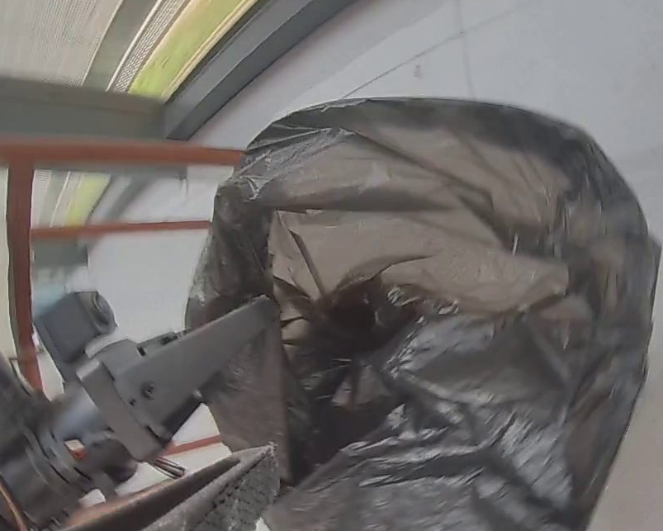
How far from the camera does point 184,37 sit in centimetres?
79.1

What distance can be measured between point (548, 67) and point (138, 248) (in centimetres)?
128.9

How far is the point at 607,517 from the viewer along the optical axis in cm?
33.7

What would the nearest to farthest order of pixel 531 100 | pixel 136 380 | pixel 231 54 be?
1. pixel 136 380
2. pixel 531 100
3. pixel 231 54

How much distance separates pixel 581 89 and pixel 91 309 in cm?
41.8

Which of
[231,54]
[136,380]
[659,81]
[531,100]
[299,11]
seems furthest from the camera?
[231,54]

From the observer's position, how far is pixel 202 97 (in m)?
0.840

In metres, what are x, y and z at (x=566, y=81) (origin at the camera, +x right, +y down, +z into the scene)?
(0.215, -0.180, 0.345)

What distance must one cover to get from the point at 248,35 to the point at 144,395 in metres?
0.678

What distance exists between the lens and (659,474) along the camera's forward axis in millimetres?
297

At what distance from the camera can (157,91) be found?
0.971 meters

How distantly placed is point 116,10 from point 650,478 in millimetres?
1005

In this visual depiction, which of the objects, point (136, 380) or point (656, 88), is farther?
point (656, 88)

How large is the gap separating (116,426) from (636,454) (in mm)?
409

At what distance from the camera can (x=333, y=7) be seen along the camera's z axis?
1.930 ft

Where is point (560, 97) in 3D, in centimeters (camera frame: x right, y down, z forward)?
(21.0, -16.4, 35.2)

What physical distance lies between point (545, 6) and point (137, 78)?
2.802 feet

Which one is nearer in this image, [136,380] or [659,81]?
[136,380]

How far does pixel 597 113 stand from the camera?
32.5 cm

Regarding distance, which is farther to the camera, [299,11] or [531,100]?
[299,11]

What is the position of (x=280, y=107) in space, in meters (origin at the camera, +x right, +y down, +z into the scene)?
(-0.095, -0.261, 0.722)

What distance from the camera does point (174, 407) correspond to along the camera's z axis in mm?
192

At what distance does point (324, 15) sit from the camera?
23.88 inches
